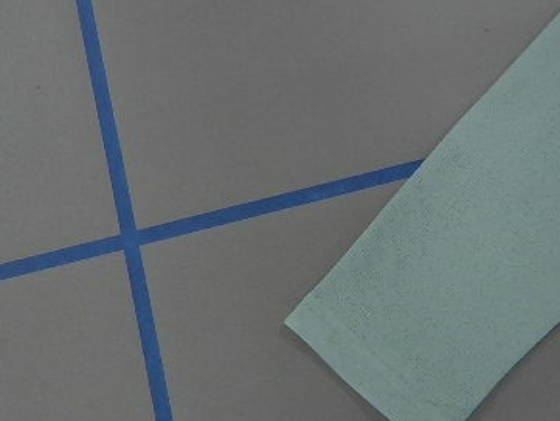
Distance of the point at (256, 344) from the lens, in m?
Approximately 0.456 m.
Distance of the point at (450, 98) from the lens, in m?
Approximately 0.463 m.
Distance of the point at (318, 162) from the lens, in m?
Approximately 0.467 m.
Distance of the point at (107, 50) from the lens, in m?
Approximately 0.489 m.
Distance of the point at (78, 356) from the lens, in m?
Approximately 0.466 m.
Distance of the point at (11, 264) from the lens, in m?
Approximately 0.477 m.
